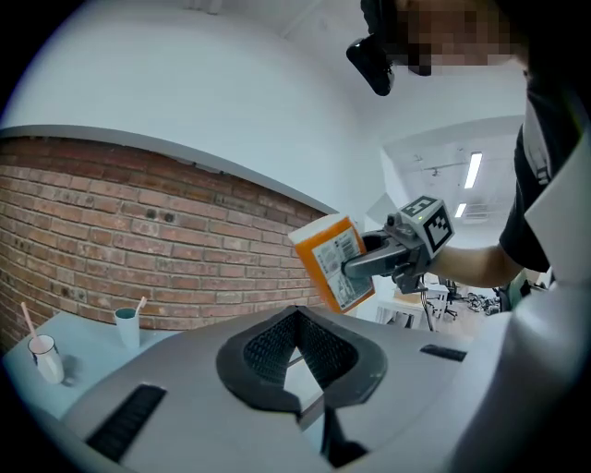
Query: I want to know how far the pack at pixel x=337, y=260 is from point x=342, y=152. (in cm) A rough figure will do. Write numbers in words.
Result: One hundred two centimetres
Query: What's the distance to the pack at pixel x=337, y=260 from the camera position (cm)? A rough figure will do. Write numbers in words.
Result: Twenty centimetres
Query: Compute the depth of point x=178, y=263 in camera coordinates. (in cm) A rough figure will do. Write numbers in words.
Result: Forty-three centimetres
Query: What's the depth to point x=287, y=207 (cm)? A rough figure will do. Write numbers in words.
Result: Seventy-seven centimetres
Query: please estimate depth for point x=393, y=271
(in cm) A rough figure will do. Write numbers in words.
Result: Eighteen centimetres
